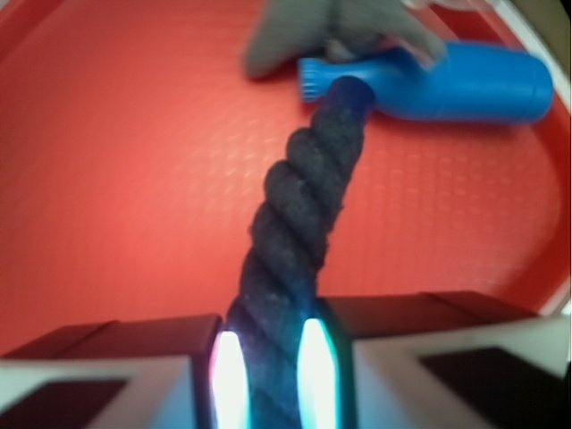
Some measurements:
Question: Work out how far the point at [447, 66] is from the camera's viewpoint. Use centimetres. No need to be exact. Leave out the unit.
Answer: 11

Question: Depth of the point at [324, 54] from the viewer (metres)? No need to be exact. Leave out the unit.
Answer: 0.12

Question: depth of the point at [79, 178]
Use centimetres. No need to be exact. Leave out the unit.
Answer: 14

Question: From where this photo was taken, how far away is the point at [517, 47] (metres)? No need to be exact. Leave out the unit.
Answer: 0.13

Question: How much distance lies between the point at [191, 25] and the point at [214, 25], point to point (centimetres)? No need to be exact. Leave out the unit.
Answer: 1

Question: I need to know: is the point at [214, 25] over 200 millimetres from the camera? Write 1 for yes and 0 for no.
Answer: 0

